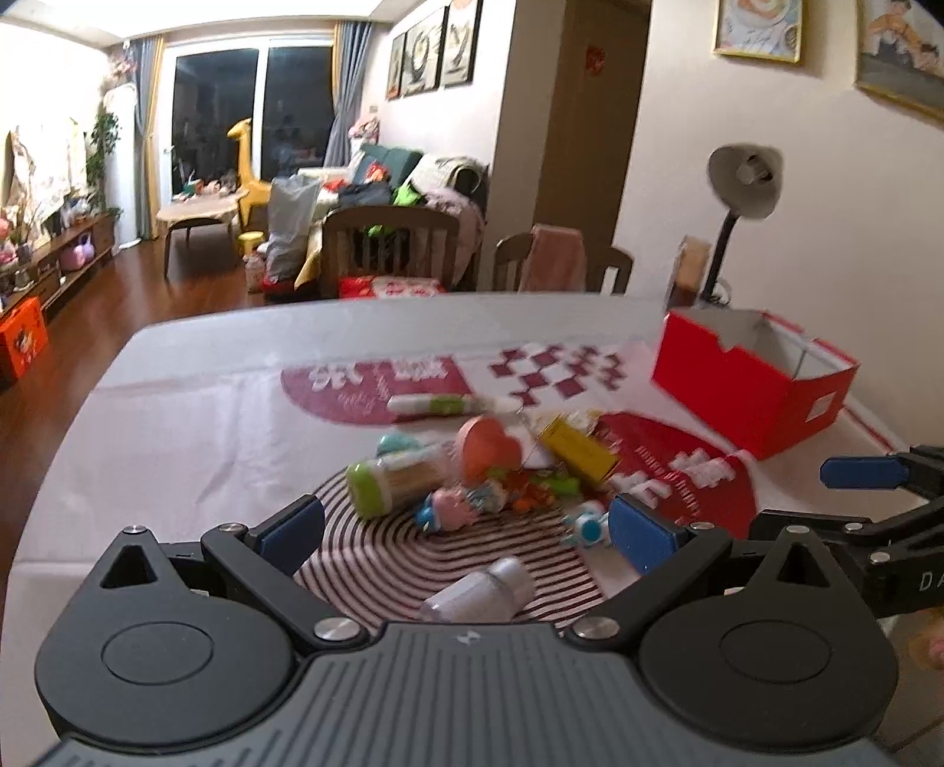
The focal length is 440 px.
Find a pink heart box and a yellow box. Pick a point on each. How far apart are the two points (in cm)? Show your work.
Pink heart box: pixel (488, 448), depth ≈ 35.5 cm
Yellow box: pixel (577, 449), depth ≈ 38.0 cm
Gap in the image plane ≈ 8.0 cm
Depth gap = 38.0 − 35.5 = 2.5 cm
Straight-line distance = √(gap in the image plane² + depth gap²) = √(8.0² + 2.5²) = 8.4 cm
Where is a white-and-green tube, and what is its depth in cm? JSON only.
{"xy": [438, 405], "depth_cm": 45.0}
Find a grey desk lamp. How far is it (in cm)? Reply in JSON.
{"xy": [744, 195], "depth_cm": 59.8}
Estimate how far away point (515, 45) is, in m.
1.684
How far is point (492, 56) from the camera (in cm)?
183.1
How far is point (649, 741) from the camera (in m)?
0.036
